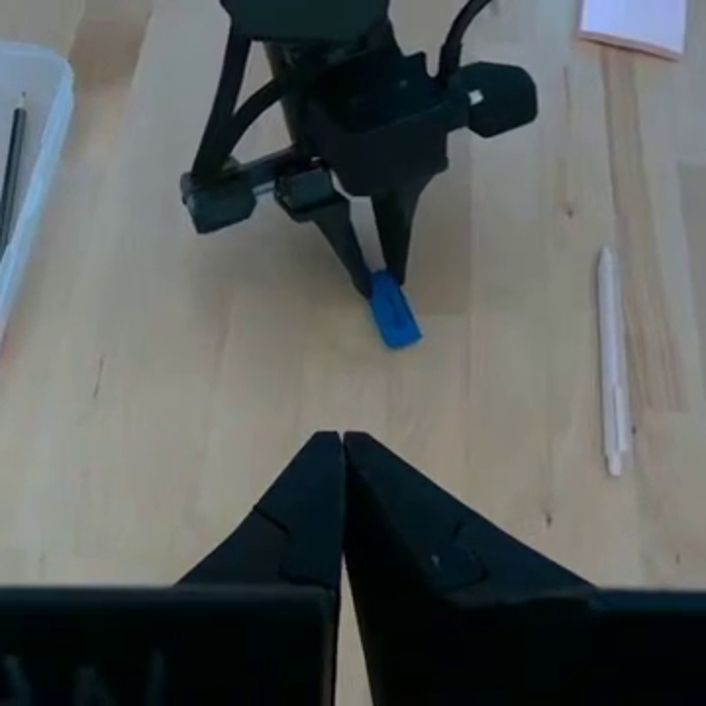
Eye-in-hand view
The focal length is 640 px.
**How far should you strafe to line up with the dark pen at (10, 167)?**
Left 18.0 cm.

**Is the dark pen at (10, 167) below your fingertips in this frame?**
No.

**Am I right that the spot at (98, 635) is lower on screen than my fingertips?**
Yes.

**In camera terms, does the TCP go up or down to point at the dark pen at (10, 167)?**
Up.

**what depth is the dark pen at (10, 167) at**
39.5 cm.

